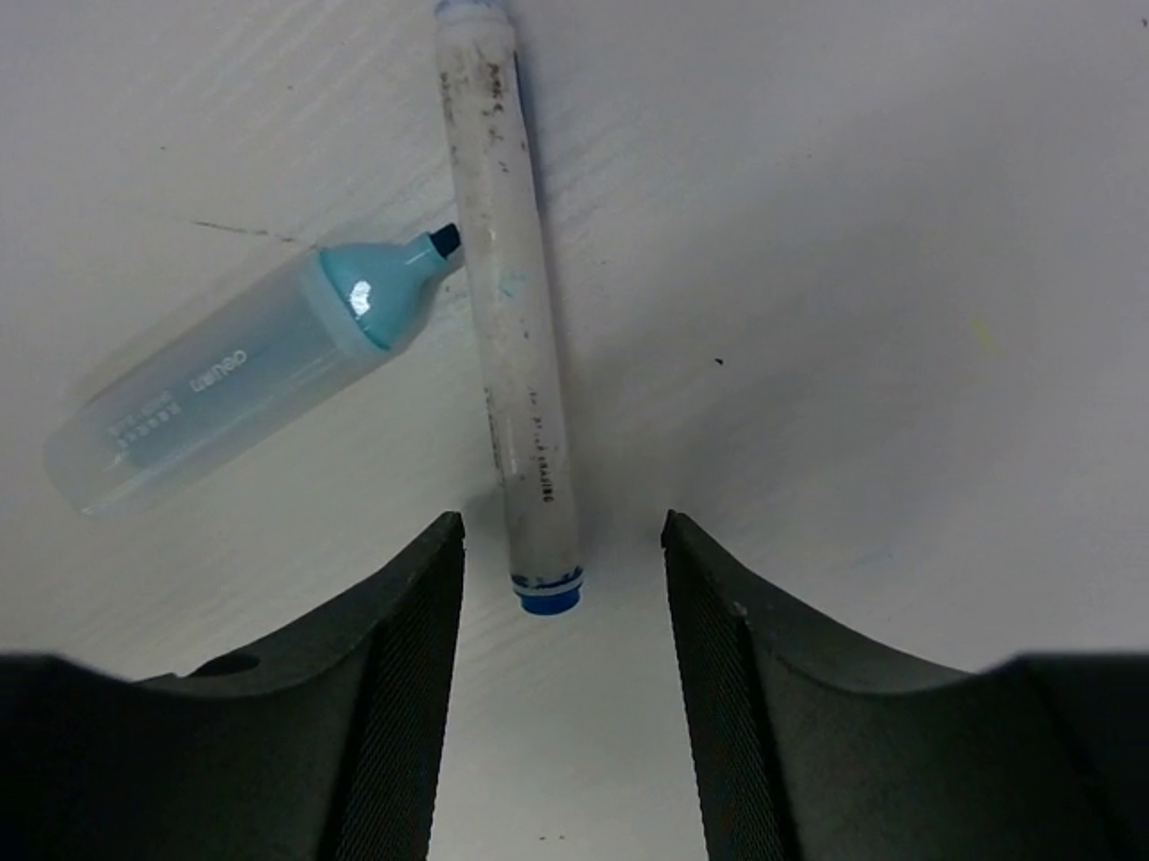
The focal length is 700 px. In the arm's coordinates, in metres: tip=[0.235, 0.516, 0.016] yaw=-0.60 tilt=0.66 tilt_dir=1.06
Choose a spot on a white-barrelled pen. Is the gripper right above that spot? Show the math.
White-barrelled pen: at (512, 305)
Going straight down, the gripper lands at: (562, 530)
Error right in the picture ≈ -0.008 m
Error up in the picture ≈ 0.048 m
Picture right, in the arm's axes = (cos(yaw), sin(yaw)) = (cos(-0.60), sin(-0.60)) = (0.825, -0.565)
Picture up, in the arm's axes = (-sin(yaw), cos(yaw)) = (0.565, 0.825)
Move = error right × picture right + error up × picture up = -0.008 × (0.825, -0.565) + 0.048 × (0.565, 0.825) = (0.021, 0.044) m
New position = tip + move = (0.235, 0.516) + (0.021, 0.044) = (0.256, 0.560) m
Length of the move = √(0.021² + 0.044²) = 0.049 m
Lined up (within 0.02 m)? 0.049 ≥ 0.02, so no
